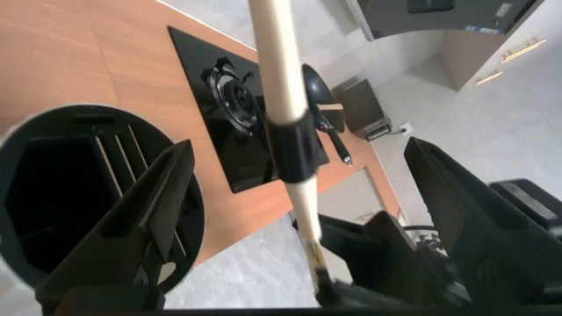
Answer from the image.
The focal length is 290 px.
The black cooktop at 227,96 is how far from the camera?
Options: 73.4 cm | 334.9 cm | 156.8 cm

73.4 cm

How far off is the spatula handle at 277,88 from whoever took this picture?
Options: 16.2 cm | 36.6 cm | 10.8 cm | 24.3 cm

10.8 cm

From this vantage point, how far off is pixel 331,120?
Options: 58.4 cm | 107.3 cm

107.3 cm

